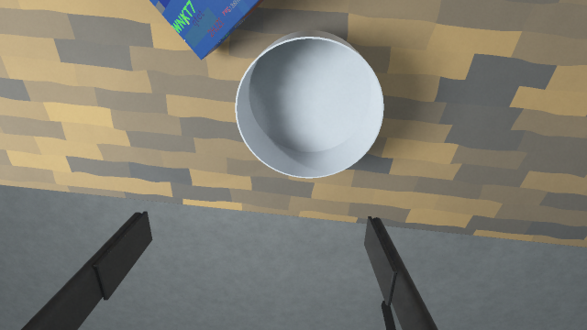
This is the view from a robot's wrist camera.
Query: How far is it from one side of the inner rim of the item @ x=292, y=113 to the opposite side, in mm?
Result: 130
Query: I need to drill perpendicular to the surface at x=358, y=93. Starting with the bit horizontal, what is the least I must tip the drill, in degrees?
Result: 90
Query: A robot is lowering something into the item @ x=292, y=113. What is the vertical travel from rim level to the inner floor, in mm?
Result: 52
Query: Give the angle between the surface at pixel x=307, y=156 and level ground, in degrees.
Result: 87
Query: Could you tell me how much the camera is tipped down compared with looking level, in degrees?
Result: 59
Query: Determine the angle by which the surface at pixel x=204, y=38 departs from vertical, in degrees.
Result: 63
